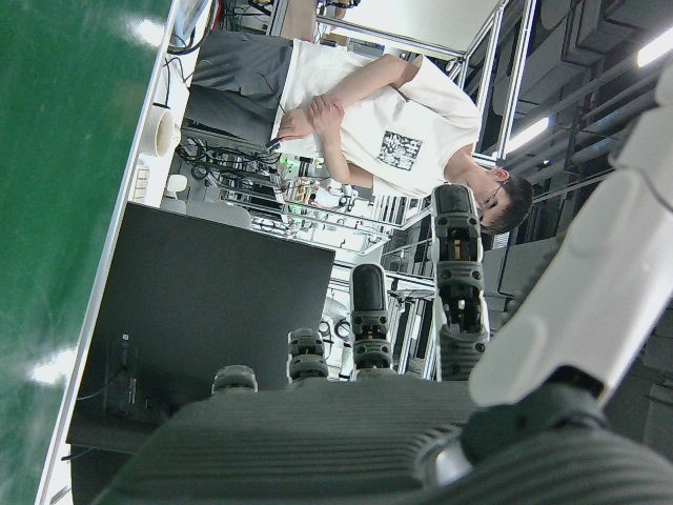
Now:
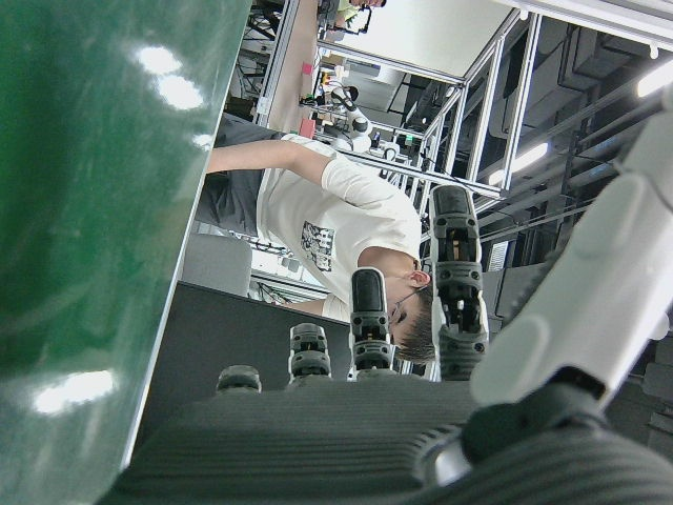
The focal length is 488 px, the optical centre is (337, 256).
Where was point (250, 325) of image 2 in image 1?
[233, 252]
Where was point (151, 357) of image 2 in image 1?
[117, 200]
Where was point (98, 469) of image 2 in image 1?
[70, 270]
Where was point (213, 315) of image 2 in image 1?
[199, 242]
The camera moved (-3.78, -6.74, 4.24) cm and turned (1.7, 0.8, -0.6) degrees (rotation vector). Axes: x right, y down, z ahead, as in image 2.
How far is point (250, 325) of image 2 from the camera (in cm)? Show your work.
In image 1: (233, 252)
Lens distortion: small
With the camera's turn undone = (233, 252) rotated by (-1.7, -0.8, 0.6) degrees = (226, 265)
Disparity in y = 265 - 325 = -60 px
Pixels from centre = 265 - 256 = 9 px
Depth = (focal length × move down - pixels from centre × move ahead) / disparity = (488 × (-6.74) - 9 × 4.24) / (-60) = (-3289.12 - 38.16) / (-60) = -3327.28 / (-60) = 55.5 cm
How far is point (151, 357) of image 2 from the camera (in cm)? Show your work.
In image 1: (117, 200)
Lens distortion: small
With the camera's turn undone = (117, 200) rotated by (-1.7, -0.8, 0.6) degrees = (110, 212)
Disparity in y = 212 - 357 = -145 px
Pixels from centre = 212 - 256 = -44 px
Depth = (focal length × move down - pixels from centre × move ahead) / disparity = (488 × (-6.74) - (-44) × 4.24) / (-145) = (-3289.12 - (-186.56)) / (-145) = -3102.56 / (-145) = 21.4 cm
